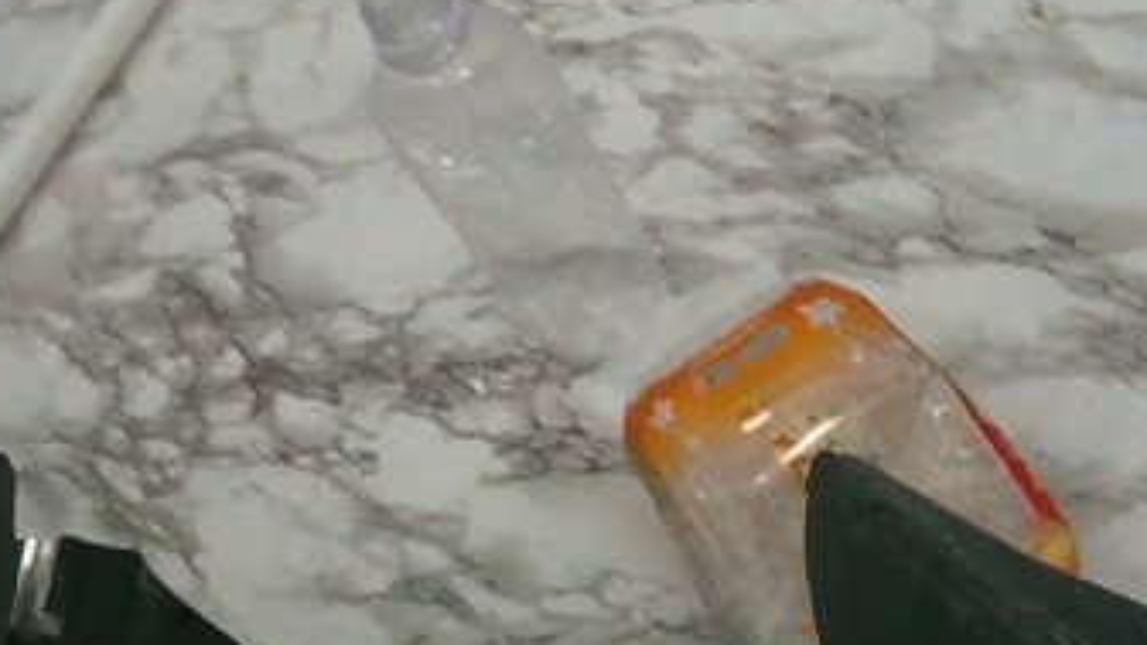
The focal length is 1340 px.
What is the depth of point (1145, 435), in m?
0.463
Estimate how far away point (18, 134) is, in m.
0.748
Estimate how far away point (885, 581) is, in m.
0.119
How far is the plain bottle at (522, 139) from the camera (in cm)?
45.4
